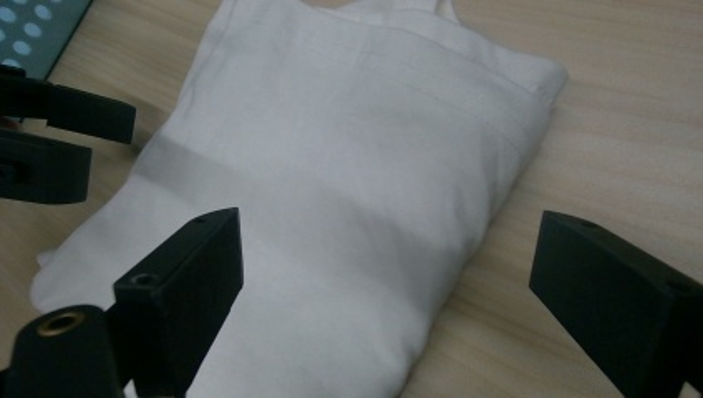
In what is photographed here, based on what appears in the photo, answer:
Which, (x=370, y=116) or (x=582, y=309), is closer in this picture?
(x=582, y=309)

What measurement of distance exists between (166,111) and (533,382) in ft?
0.795

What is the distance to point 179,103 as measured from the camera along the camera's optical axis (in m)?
0.195

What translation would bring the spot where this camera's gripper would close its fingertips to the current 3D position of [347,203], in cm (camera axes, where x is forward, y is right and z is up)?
(3.7, -1.0, 0.5)

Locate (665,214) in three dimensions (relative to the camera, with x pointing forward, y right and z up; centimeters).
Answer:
(13.1, 11.5, -0.6)

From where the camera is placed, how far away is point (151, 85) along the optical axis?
239 millimetres

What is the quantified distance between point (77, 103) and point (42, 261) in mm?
88

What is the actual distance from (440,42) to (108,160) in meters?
0.220

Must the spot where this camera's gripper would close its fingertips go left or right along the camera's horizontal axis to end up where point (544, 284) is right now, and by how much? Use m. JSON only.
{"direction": "right", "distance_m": 0.040}

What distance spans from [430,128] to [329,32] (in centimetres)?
7.7

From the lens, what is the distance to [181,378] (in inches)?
2.41

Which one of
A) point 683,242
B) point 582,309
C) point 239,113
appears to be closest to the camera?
point 582,309

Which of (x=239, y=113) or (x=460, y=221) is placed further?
(x=239, y=113)

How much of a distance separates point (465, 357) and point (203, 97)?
174 millimetres

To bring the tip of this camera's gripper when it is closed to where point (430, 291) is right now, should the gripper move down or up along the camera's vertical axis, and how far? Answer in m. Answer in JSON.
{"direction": "down", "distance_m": 0.027}

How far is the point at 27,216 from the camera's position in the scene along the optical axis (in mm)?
251

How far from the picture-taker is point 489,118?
0.130m

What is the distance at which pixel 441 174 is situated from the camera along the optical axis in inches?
5.21

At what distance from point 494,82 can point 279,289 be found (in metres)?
0.120

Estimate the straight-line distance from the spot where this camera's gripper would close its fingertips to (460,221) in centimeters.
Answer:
3.6

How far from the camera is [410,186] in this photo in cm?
13.7

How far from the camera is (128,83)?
0.813ft

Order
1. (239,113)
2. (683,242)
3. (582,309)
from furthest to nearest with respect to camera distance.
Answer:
(239,113) > (683,242) > (582,309)

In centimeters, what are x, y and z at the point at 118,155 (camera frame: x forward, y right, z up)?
(23.4, -15.2, 2.9)

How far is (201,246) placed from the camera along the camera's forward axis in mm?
64

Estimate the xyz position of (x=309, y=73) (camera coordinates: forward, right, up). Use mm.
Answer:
(175, -20, 61)

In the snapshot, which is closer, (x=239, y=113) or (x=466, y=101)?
(x=466, y=101)
